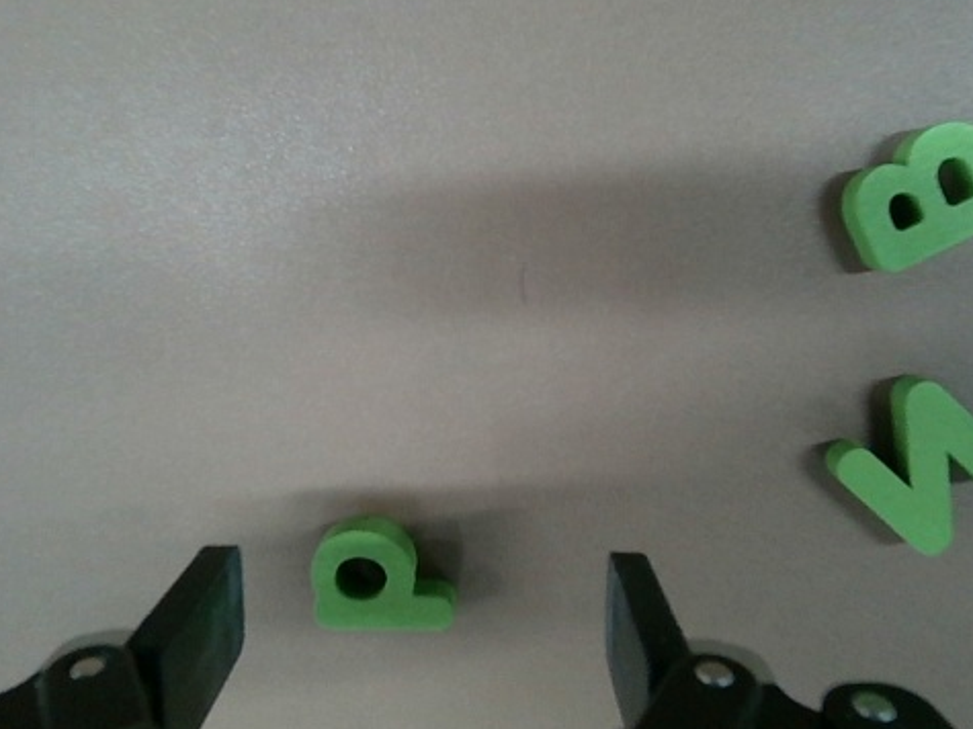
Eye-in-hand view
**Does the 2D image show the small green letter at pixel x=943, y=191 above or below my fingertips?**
The small green letter at pixel x=943, y=191 appears above the fingertips in the 2D image.

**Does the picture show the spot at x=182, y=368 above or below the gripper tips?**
In the picture, the spot at x=182, y=368 is above the gripper tips.

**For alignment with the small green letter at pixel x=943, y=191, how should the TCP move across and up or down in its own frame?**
You'd move 11.4 cm to the right and 8.6 cm up.

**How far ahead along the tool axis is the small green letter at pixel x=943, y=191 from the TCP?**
1.8 cm or so.

